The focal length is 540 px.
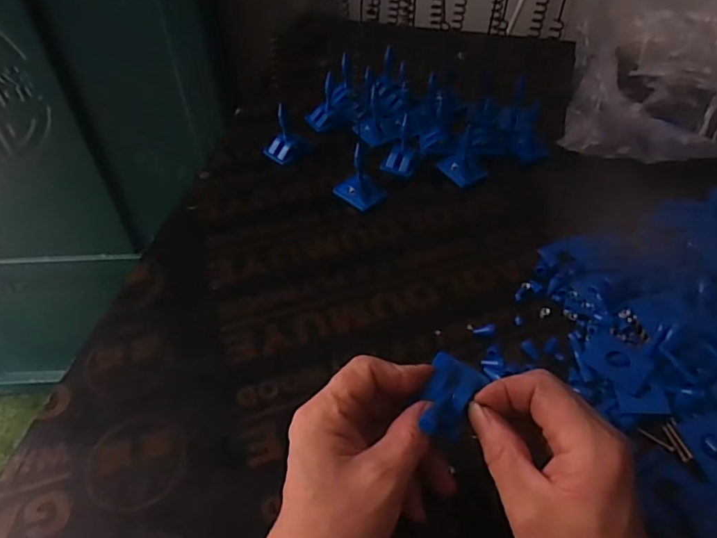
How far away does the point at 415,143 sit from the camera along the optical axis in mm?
599

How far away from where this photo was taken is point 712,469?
0.346 m

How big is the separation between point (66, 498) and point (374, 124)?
0.441 meters

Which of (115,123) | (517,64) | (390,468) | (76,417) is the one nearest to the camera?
(390,468)

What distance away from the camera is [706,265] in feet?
1.435

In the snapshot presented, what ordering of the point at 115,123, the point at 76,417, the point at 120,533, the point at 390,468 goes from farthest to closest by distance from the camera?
the point at 115,123 → the point at 76,417 → the point at 120,533 → the point at 390,468

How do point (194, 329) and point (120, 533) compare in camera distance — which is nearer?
point (120, 533)

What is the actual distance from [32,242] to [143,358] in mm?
677

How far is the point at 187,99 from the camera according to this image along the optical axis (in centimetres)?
76.3

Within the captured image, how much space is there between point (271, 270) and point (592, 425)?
0.295 meters

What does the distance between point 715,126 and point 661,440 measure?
0.353m

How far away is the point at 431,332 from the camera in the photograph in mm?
427

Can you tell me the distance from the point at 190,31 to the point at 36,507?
0.574m

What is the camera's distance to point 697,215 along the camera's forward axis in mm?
469

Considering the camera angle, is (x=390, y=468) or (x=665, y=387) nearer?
(x=390, y=468)

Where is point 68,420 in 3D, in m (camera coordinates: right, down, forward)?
(-0.201, 0.105, 0.375)

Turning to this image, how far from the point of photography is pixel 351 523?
249 millimetres

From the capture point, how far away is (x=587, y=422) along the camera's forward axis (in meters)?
0.258

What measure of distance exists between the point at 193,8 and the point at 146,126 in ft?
0.802

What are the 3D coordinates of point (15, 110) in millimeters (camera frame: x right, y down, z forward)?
(-477, -221, 755)

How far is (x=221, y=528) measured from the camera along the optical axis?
1.079 ft

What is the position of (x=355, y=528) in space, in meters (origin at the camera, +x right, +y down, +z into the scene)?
(-0.001, 0.119, 0.249)
